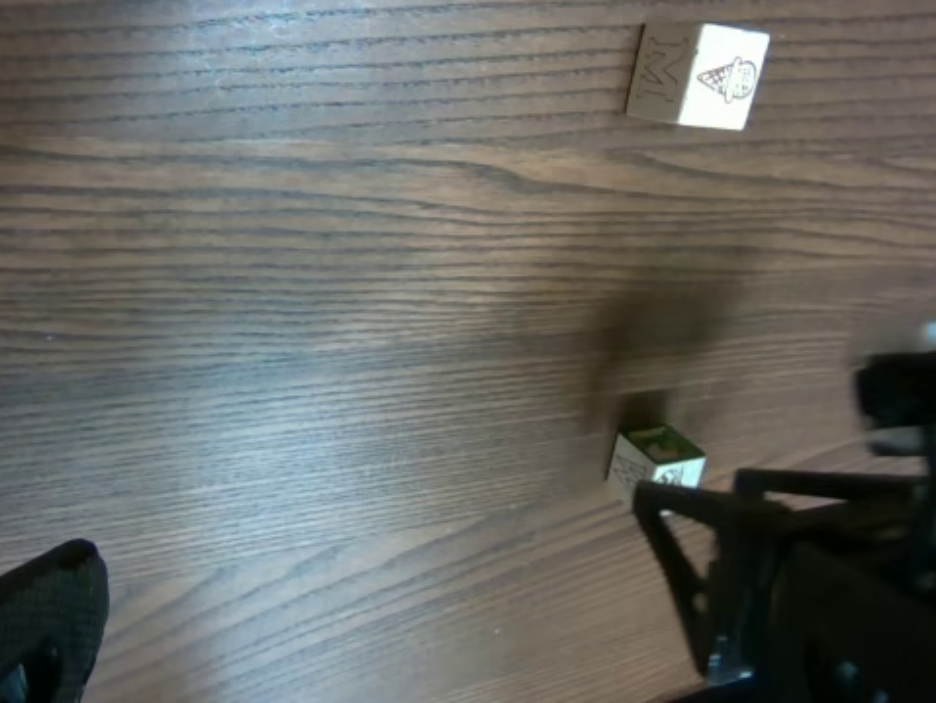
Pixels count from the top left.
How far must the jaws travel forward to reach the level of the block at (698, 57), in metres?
Around 0.149 metres to go.

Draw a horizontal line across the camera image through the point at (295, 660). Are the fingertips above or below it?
The fingertips appear above the point at (295, 660) in the camera image.

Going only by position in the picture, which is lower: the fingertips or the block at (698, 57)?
The fingertips are lower in the picture.

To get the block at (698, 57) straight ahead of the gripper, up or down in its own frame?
The gripper should go up.

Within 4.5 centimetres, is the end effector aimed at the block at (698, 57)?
No

